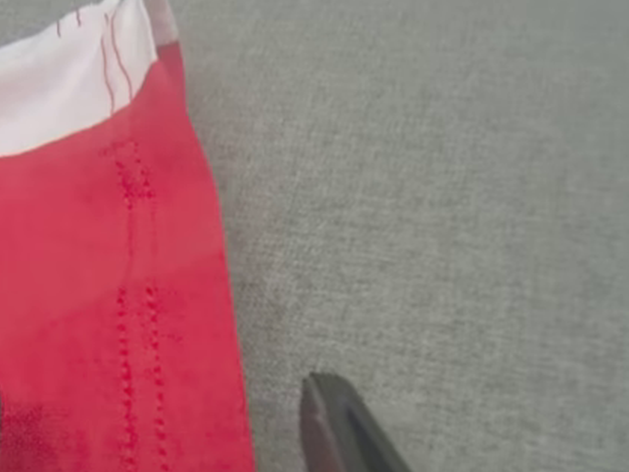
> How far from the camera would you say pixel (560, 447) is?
Somewhere near 6.0 in.
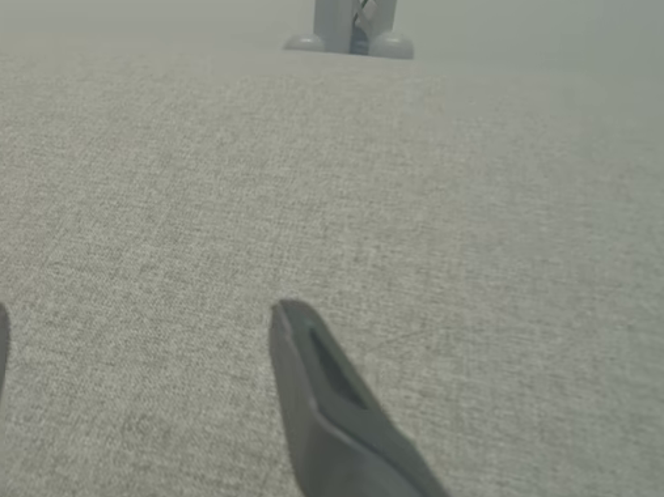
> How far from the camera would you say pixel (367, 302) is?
Somewhere near 7.5 in.
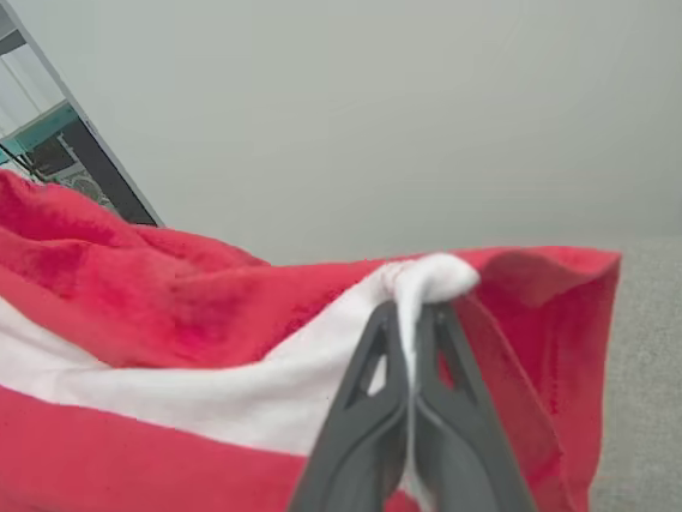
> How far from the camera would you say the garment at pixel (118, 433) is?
Somewhere near 6.7 in.
